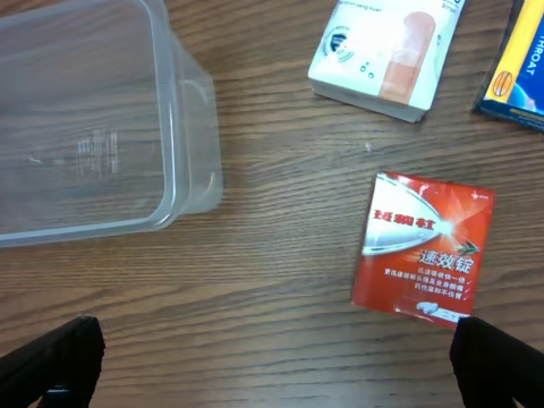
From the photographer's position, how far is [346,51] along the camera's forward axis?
0.753 feet

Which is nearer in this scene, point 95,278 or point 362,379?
point 362,379

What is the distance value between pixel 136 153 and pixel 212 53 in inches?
4.02

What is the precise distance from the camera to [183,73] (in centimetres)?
22.1

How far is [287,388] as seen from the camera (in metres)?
0.27

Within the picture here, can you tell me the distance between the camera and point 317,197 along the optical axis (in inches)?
10.64

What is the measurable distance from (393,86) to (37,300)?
0.34m

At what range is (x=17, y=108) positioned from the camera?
33.3 centimetres

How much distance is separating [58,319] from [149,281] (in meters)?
0.10

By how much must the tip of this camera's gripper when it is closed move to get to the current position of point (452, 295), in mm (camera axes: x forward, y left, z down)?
(128, -110, 21)

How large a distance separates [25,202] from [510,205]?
15.40 inches

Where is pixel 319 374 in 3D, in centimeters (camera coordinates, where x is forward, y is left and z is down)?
(26.9, -3.5, 12.5)

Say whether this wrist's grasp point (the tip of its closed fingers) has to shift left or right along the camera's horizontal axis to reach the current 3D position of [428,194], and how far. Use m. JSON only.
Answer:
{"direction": "right", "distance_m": 0.096}

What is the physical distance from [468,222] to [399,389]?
0.13m

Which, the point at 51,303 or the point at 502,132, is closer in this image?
the point at 502,132

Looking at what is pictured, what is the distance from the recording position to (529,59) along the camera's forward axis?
0.21m

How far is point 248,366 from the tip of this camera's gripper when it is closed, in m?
0.21

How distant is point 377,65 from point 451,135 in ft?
0.24

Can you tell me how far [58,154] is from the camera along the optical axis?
0.32m

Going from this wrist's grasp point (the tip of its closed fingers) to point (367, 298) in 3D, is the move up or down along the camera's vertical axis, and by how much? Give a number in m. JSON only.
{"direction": "down", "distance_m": 0.027}

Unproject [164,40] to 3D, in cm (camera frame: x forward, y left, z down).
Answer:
(19.5, 5.7, -8.7)

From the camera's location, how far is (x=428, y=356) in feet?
0.82

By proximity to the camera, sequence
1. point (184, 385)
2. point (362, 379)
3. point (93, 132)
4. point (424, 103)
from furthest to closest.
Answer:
point (93, 132) → point (184, 385) → point (362, 379) → point (424, 103)

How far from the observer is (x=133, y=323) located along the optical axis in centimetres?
30.5

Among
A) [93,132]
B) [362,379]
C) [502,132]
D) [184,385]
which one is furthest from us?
[93,132]

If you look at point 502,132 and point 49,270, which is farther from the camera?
point 49,270

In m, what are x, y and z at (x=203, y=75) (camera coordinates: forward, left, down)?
(0.274, 0.051, -0.096)
